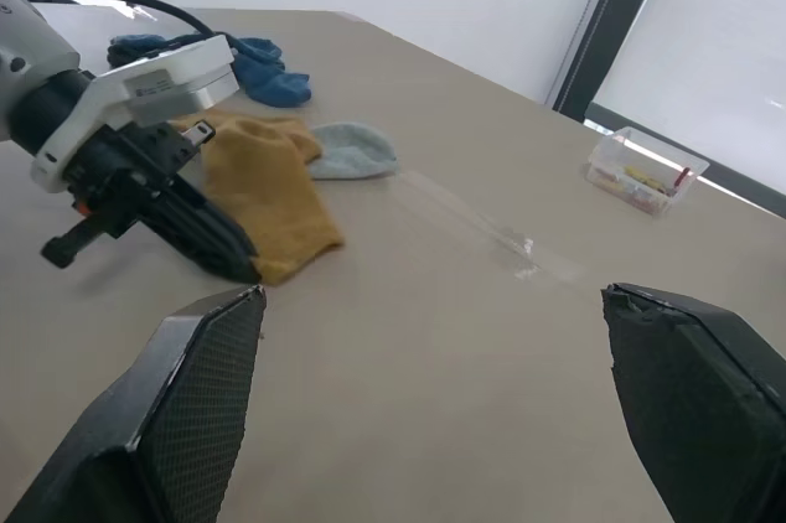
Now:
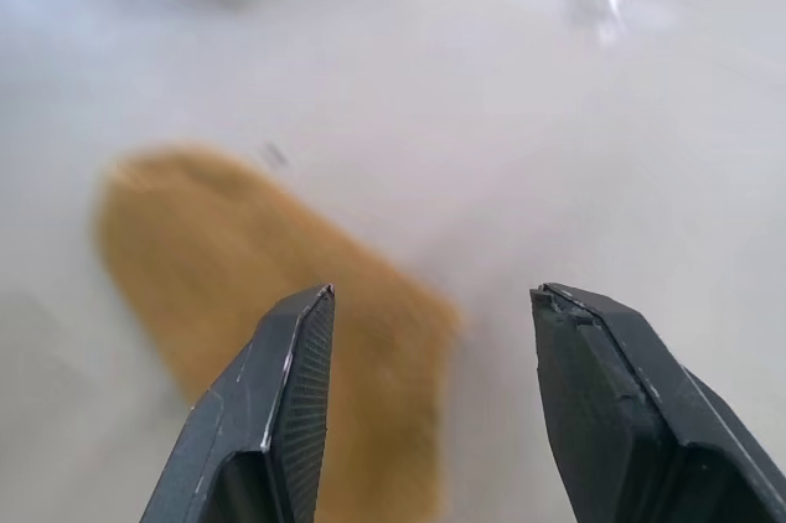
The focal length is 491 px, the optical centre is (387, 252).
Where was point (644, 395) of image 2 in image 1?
on the gripper
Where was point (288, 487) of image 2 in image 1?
on the gripper
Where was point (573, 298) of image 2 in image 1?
on the gripper
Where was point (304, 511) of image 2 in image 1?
on the gripper
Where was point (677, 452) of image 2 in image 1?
on the gripper
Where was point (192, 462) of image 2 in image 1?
on the gripper
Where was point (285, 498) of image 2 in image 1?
on the gripper
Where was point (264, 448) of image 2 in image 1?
on the gripper
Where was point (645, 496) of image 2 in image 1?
on the gripper
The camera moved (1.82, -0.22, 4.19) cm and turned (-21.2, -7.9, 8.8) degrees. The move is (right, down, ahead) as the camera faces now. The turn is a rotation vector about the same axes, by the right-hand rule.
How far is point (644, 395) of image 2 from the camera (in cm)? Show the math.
In image 1: it moves with the camera, so can't triangulate
Estimated depth ≈ 6.2 cm
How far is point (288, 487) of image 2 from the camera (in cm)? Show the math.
In image 1: it moves with the camera, so can't triangulate
Estimated depth ≈ 6.4 cm
